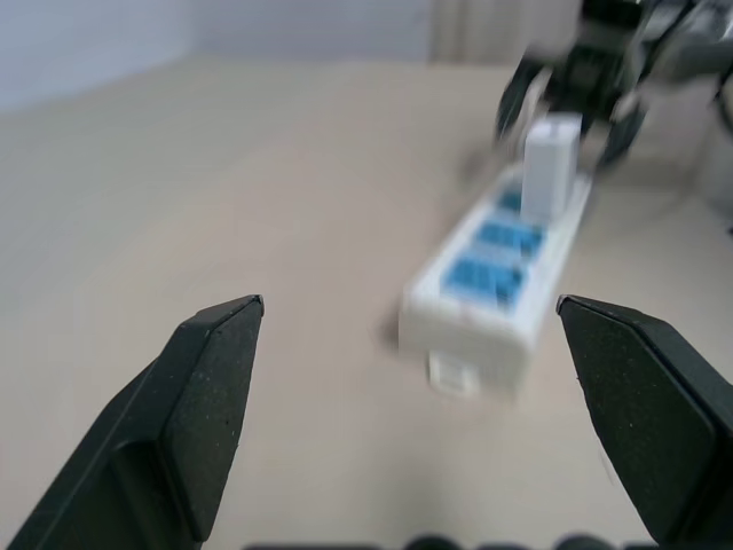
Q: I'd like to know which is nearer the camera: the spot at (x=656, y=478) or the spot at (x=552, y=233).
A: That's the spot at (x=656, y=478).
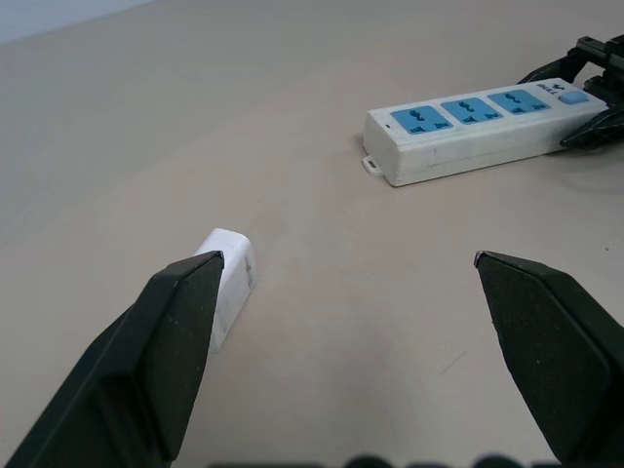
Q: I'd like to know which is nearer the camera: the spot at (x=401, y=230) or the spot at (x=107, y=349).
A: That's the spot at (x=107, y=349).
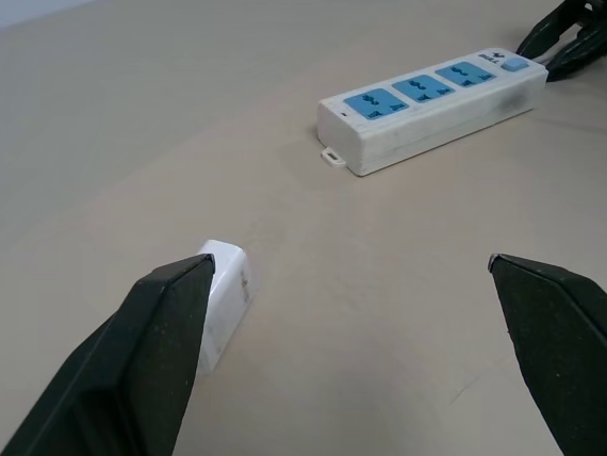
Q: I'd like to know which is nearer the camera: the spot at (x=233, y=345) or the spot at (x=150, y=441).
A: That's the spot at (x=150, y=441).
